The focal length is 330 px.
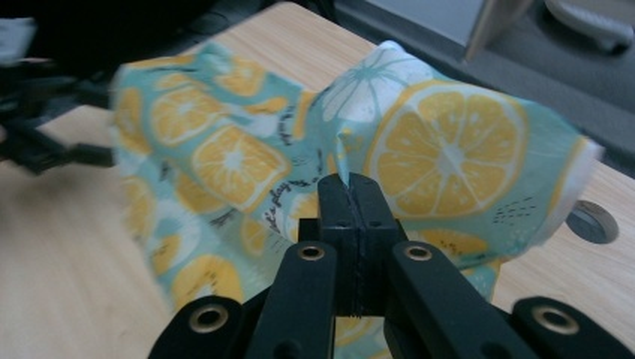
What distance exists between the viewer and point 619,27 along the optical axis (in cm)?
137.9

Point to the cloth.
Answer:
(247, 150)

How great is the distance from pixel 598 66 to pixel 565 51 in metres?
0.144

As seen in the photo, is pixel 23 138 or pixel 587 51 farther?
pixel 587 51

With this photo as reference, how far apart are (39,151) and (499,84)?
149.7 centimetres

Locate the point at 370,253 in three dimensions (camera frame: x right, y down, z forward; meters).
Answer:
(0.013, 0.018, 0.079)

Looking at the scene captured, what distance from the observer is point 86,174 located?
37.3 centimetres

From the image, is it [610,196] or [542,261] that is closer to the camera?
[542,261]

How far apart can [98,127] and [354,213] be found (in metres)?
0.445

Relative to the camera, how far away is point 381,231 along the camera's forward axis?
7.8 cm

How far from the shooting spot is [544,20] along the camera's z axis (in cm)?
159.6

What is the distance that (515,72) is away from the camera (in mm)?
1378

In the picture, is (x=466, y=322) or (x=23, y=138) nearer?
(x=466, y=322)

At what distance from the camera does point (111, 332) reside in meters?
0.276

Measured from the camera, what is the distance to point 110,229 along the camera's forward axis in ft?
1.090

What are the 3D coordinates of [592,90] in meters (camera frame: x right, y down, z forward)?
(1.109, -0.358, 1.301)

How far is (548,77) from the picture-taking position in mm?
1355
